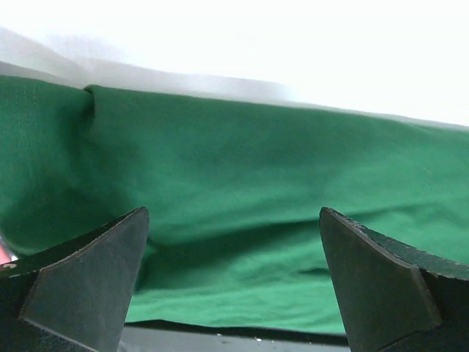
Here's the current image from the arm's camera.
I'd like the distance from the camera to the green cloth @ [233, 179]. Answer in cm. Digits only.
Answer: 14.7
